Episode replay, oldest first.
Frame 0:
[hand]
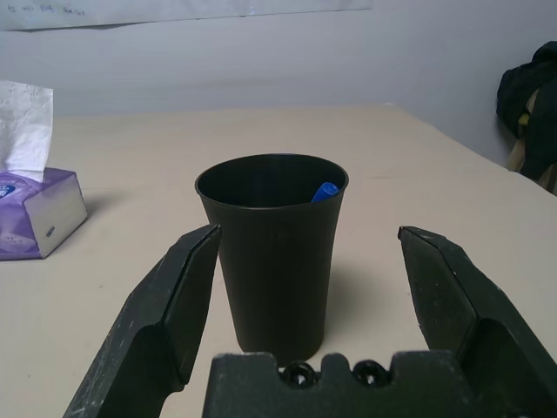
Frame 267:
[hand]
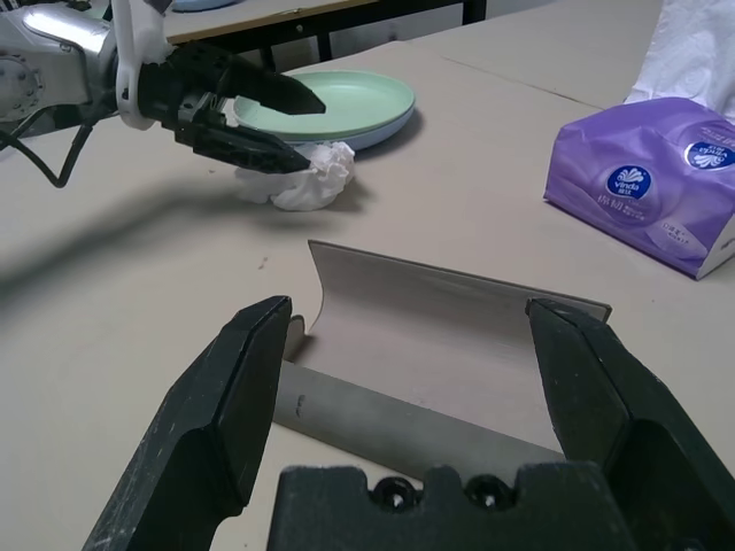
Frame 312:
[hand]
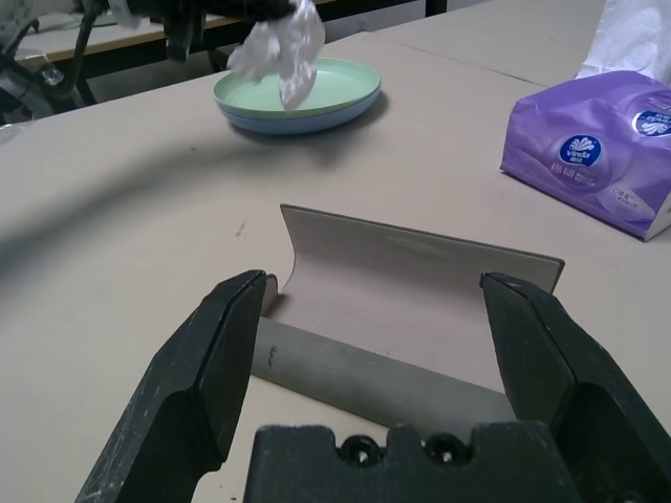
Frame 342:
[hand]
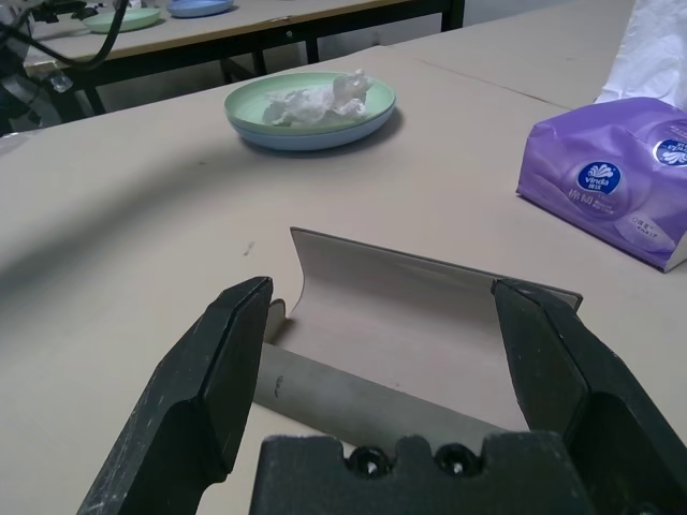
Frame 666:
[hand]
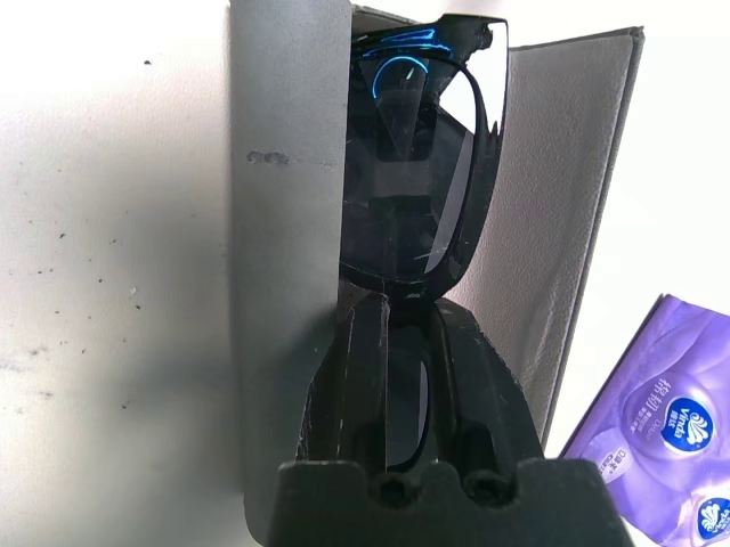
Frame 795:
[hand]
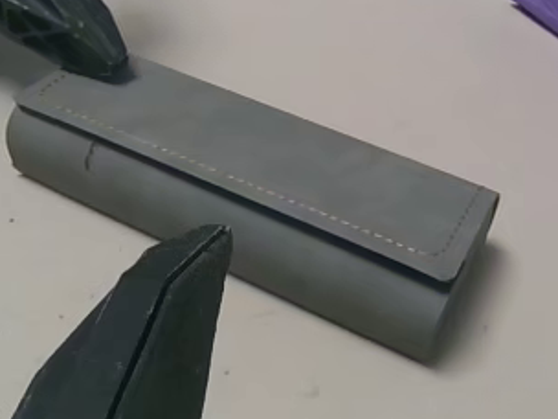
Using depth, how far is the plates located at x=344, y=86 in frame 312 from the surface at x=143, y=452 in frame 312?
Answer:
Roughly 0.505 m.
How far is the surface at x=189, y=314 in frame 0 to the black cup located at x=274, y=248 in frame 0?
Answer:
Roughly 0.081 m.
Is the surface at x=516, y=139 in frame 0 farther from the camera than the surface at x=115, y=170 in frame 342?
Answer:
Yes.
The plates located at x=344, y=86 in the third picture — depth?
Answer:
Roughly 0.508 m.
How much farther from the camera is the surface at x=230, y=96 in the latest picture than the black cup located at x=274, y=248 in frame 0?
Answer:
0.081 m.
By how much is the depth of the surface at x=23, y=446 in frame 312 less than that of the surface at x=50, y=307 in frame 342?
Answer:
0.084 m.
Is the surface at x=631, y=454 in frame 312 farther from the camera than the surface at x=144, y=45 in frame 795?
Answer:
No.
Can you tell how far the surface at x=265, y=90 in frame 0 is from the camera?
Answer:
Roughly 1.408 m.
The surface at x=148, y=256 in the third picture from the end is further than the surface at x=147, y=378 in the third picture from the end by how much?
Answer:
Roughly 0.085 m.
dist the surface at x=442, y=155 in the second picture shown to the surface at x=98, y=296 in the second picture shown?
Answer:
Roughly 0.311 m.
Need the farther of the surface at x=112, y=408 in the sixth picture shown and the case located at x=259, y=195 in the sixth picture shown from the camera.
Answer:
The case located at x=259, y=195 in the sixth picture shown.
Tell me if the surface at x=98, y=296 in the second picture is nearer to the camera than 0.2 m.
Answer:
No.
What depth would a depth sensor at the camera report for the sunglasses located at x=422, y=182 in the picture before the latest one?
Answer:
Roughly 0.114 m.
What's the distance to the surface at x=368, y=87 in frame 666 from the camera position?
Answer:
Roughly 0.107 m.
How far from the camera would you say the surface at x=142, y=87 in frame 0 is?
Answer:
Roughly 1.402 m.
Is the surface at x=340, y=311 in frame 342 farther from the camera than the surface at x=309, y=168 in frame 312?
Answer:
No.
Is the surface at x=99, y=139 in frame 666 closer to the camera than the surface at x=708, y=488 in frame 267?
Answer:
No.
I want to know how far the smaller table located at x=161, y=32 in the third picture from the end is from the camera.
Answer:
Roughly 1.010 m.
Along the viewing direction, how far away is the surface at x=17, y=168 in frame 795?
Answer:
Roughly 0.249 m.
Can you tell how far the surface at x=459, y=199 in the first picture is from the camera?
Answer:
Roughly 0.420 m.
